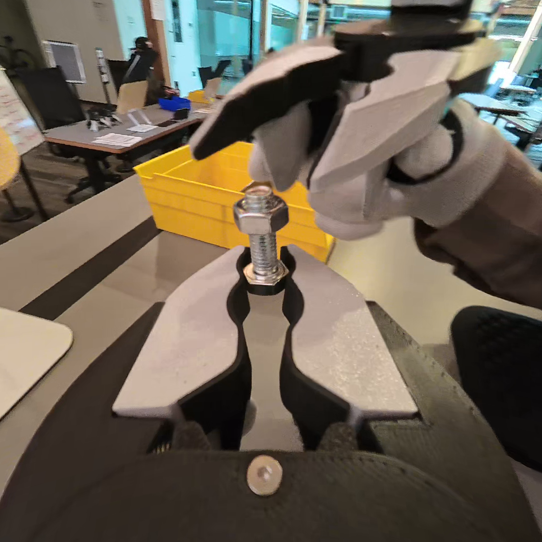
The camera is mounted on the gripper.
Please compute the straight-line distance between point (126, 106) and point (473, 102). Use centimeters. 464.4 centimeters.
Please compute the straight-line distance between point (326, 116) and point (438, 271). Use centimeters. 37.5 centimeters.
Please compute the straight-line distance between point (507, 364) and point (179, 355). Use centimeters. 35.0 centimeters.
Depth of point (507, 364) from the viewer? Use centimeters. 29.5 centimeters.
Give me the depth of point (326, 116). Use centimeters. 16.1 centimeters.
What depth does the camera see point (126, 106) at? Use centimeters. 228.2 centimeters.
